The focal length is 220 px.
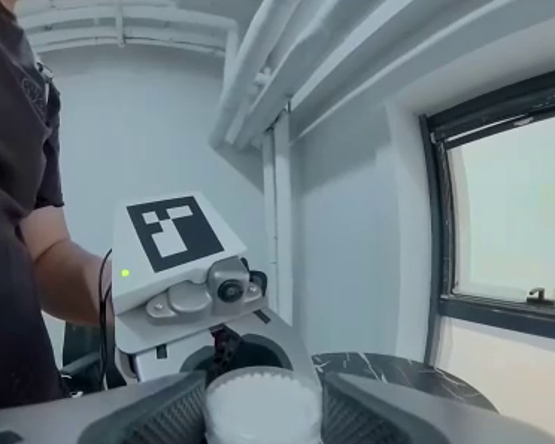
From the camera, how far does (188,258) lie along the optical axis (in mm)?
126

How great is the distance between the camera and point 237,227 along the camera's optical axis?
167.0cm

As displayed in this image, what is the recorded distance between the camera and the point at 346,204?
1114mm

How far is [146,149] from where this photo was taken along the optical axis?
4.833 feet

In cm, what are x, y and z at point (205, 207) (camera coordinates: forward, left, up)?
(15.9, 5.2, 1.1)

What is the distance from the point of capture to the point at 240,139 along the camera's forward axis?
5.318 ft

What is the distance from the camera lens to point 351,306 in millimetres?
1026

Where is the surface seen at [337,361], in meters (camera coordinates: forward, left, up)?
(0.773, -0.247, -0.542)

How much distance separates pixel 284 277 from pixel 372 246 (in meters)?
0.541

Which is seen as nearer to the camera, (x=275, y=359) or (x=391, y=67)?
(x=275, y=359)

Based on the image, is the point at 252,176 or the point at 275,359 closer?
the point at 275,359

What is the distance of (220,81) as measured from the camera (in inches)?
69.55

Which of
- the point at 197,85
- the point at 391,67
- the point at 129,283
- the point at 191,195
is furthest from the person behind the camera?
the point at 197,85

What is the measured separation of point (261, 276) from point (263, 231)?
16.11 inches

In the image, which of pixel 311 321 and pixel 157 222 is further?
pixel 311 321

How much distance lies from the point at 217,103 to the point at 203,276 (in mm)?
1937

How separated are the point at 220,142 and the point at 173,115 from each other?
0.425m

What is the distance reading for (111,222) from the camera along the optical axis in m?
1.310

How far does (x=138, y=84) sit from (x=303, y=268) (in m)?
1.863

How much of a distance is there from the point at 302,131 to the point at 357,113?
1.615 ft

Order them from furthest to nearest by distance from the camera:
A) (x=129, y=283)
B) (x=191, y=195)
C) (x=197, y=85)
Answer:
(x=197, y=85)
(x=191, y=195)
(x=129, y=283)

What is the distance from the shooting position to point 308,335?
1336 millimetres

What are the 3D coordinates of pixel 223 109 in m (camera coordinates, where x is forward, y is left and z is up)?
(1.256, 0.306, 0.659)
